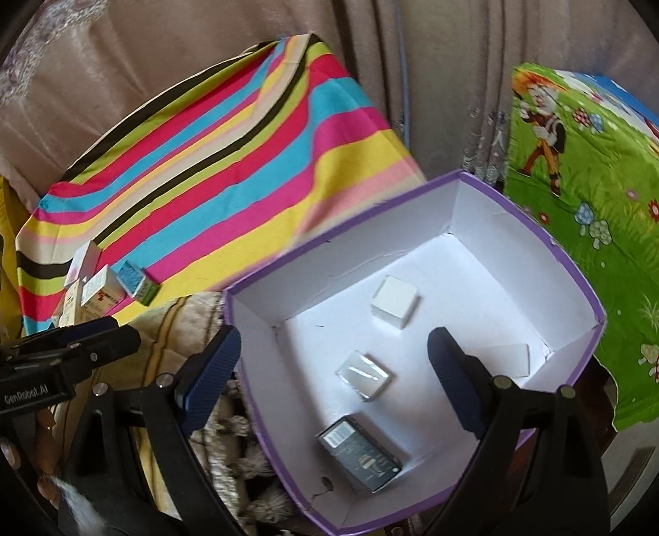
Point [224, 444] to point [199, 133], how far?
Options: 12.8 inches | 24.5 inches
24.5 inches
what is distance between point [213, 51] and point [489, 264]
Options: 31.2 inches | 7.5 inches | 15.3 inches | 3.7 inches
31.2 inches
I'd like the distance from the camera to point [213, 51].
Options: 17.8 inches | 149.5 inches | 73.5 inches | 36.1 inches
17.8 inches
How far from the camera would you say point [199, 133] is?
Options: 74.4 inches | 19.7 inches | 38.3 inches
19.7 inches
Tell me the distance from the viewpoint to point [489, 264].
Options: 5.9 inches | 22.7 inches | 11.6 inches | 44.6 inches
11.6 inches
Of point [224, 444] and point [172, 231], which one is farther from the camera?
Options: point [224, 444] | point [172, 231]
point [172, 231]
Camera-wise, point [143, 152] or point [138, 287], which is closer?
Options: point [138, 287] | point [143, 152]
point [138, 287]
